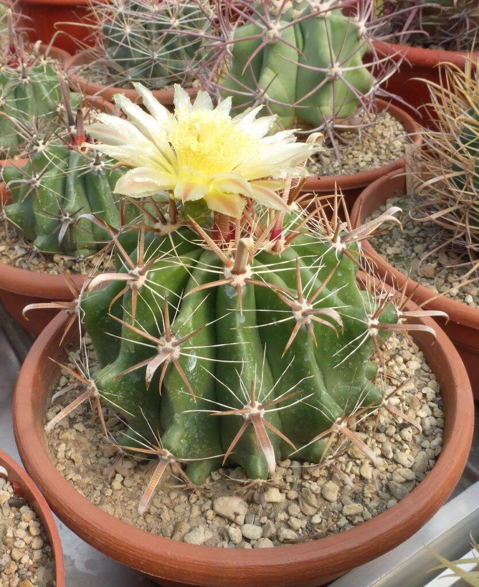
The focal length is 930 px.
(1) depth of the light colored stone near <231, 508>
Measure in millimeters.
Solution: Close to 312 millimeters.
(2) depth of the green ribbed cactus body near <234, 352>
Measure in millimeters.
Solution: Close to 288 millimeters.
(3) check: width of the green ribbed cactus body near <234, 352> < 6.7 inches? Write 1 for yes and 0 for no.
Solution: 1
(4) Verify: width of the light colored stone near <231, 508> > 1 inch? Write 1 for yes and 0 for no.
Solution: 0
